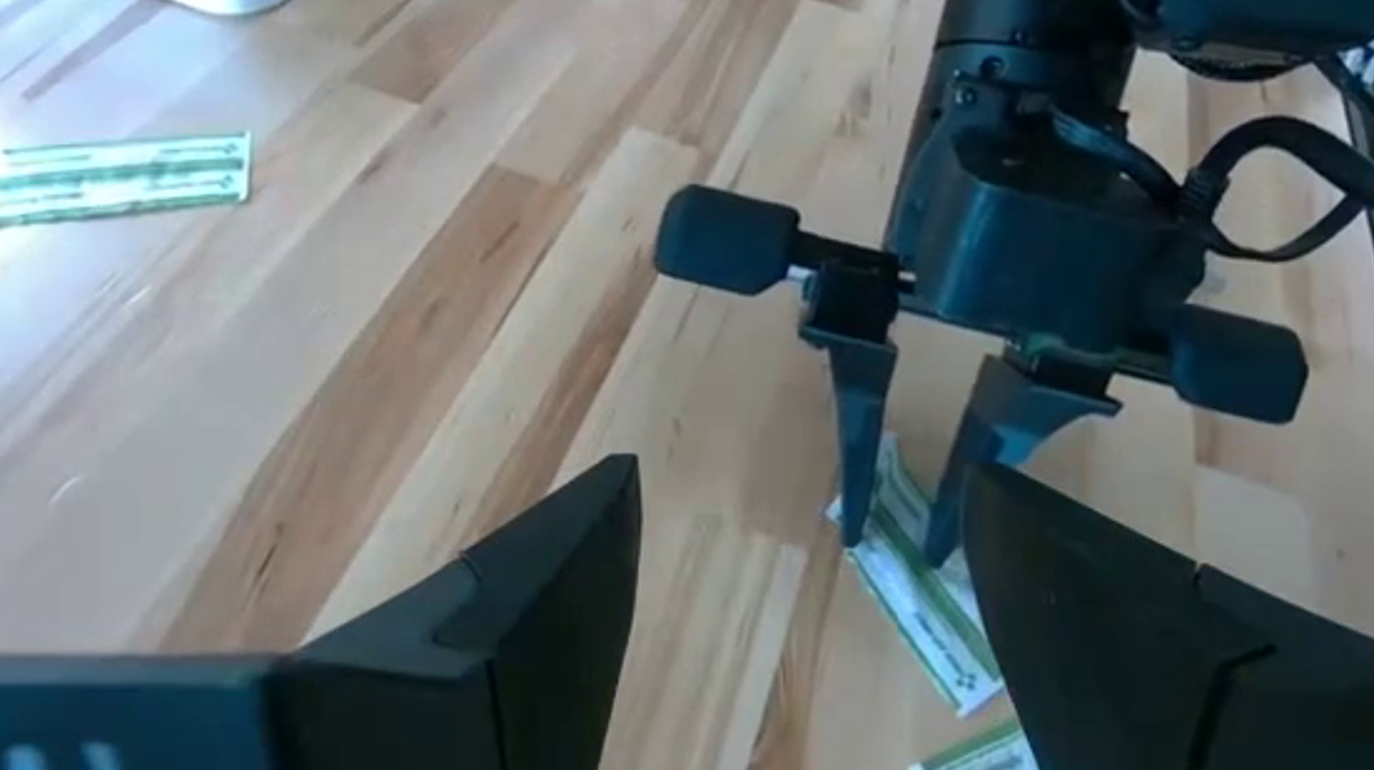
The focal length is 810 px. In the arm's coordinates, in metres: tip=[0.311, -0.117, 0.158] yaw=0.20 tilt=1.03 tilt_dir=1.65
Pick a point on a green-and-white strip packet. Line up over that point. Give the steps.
Green-and-white strip packet: pixel (923, 594)
Spot straight below the gripper: (671, 756)
Offset right in the picture ≈ 0.079 m
Offset up in the picture ≈ 0.050 m
Picture right, in the arm's axes = (cos(yaw), sin(yaw)) = (cos(0.20), sin(0.20)) = (0.980, 0.199)
Picture up, in the arm's axes = (-sin(yaw), cos(yaw)) = (-0.199, 0.980)
Move = offset right × picture right + offset up × picture up = 0.079 × (0.980, 0.199) + 0.050 × (-0.199, 0.980) = (0.067, 0.065) m
Target = tip + move = (0.311, -0.117) + (0.067, 0.065) = (0.378, -0.052) m
Length of the move = √(0.067² + 0.065²) = 0.093 m
Lined up before the move (within 0.02 m)? 0.093 ≥ 0.02, so no
